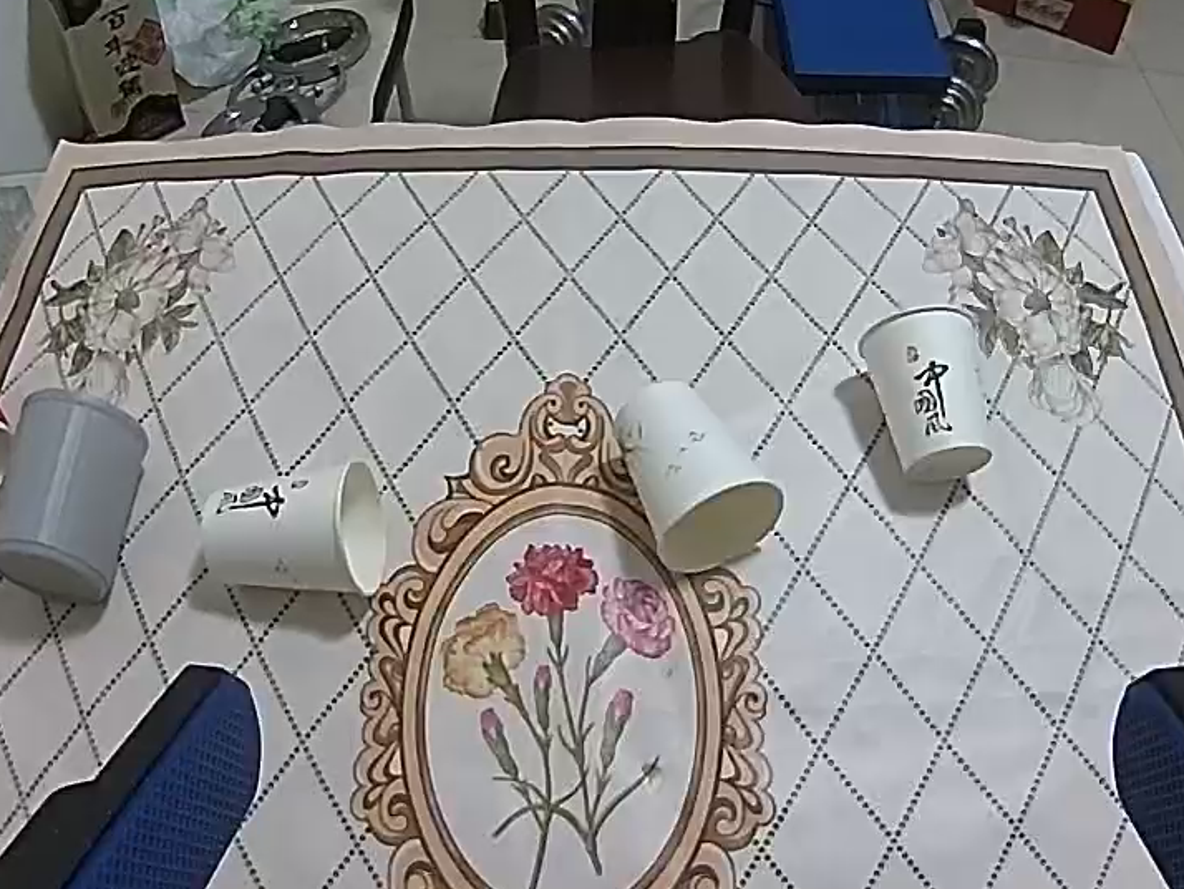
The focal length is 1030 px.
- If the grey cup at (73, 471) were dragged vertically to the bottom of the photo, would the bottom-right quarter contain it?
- no
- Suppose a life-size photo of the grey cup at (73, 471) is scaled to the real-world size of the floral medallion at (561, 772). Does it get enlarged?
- yes
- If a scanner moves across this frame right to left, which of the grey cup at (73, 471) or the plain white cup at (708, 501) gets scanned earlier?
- the plain white cup
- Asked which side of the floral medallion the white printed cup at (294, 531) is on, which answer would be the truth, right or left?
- left
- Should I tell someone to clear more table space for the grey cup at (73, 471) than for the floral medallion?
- no
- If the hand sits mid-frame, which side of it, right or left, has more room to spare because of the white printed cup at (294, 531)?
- right
